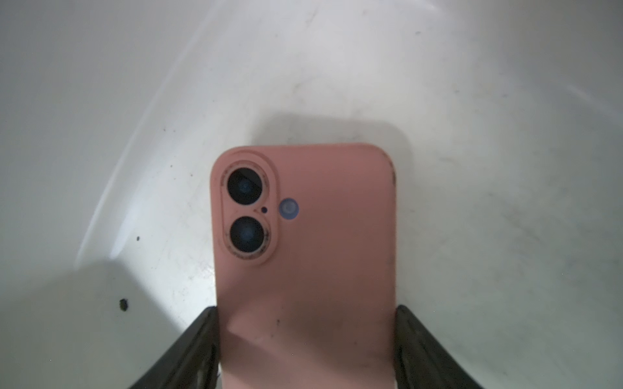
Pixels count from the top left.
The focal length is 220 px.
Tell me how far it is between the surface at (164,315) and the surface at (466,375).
0.13 m
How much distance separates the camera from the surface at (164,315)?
0.12 m
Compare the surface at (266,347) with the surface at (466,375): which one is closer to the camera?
the surface at (466,375)
